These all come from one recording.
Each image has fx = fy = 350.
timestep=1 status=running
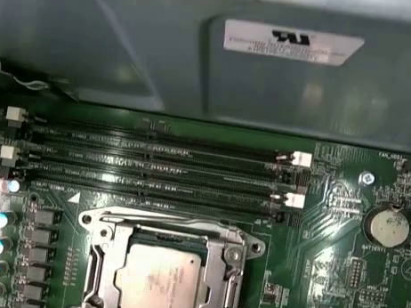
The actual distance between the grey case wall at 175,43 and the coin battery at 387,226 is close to 150 mm.
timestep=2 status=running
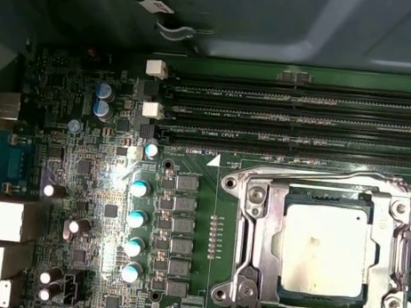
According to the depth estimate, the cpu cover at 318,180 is 175 mm from the camera.
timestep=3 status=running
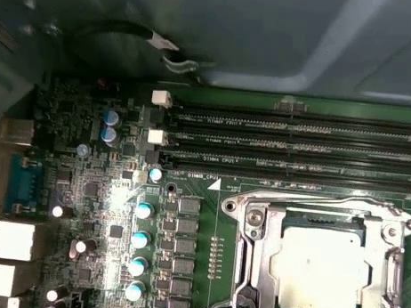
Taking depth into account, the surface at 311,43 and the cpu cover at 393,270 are 117 mm apart.
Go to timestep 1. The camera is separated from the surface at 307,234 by 189 mm.
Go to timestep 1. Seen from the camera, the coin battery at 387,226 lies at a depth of 183 mm.
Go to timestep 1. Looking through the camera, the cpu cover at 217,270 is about 180 mm away.
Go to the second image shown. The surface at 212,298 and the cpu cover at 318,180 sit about 79 mm from each other.
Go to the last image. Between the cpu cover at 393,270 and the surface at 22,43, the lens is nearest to the surface at 22,43.
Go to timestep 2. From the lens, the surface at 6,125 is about 170 mm away.
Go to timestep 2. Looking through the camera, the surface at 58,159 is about 178 mm away.
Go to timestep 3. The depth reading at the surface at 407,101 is 189 mm.
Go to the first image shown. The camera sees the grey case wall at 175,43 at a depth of 97 mm.
